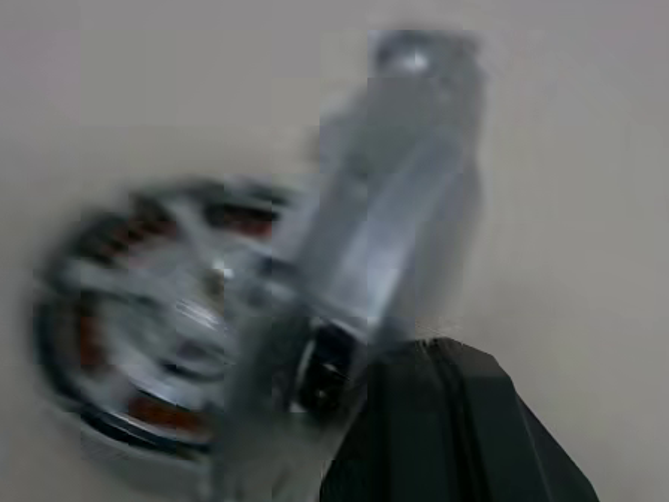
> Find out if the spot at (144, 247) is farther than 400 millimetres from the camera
no
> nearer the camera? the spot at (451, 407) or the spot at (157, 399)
Between the spot at (157, 399) and the spot at (451, 407), the nearer to the camera turns out to be the spot at (451, 407).
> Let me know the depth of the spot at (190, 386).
The spot at (190, 386) lies at roughly 147 millimetres from the camera.
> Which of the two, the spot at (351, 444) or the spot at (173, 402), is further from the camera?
When the spot at (351, 444) and the spot at (173, 402) are compared by camera distance, the farther is the spot at (173, 402).
